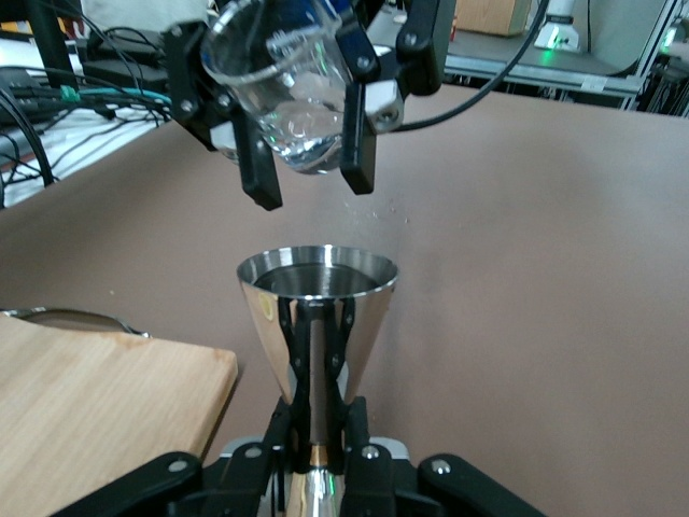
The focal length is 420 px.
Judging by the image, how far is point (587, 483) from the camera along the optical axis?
232 mm

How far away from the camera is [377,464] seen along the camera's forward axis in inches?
4.39

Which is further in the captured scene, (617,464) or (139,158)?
(139,158)

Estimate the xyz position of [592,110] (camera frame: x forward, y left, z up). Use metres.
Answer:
(1.018, -0.601, 0.375)

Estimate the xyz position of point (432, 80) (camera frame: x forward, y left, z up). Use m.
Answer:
(0.186, -0.038, 0.082)

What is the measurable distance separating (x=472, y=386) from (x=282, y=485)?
186 mm

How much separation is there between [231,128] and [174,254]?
0.664ft

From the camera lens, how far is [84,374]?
24.1 centimetres

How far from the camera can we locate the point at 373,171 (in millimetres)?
186

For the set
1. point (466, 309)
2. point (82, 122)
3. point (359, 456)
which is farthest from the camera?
point (82, 122)

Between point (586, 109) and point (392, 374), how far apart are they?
103.2 cm

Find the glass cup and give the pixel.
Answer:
(289, 96)

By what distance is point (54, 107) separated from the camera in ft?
1.952

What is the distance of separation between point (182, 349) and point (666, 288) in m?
0.436

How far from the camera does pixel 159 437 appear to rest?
0.214m

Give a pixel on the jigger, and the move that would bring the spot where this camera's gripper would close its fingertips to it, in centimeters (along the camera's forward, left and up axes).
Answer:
[318,305], offset (-6.3, -0.3, 5.2)

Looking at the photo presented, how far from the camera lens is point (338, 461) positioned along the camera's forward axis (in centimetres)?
12.8

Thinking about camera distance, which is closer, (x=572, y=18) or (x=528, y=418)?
(x=528, y=418)

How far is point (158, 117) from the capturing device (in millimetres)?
703
